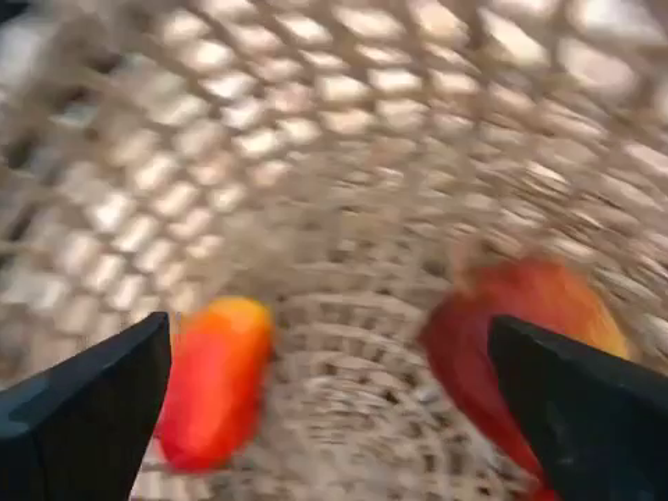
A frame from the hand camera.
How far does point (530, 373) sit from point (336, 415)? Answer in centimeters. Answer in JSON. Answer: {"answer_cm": 19.5}
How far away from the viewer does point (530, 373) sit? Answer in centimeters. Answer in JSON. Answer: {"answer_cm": 9.5}
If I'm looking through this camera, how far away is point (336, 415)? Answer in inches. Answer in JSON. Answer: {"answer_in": 10.7}
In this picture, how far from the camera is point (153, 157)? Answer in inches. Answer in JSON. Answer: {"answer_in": 8.2}
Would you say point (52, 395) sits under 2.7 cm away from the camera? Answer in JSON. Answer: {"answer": false}
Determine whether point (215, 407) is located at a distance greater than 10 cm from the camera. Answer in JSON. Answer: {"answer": true}
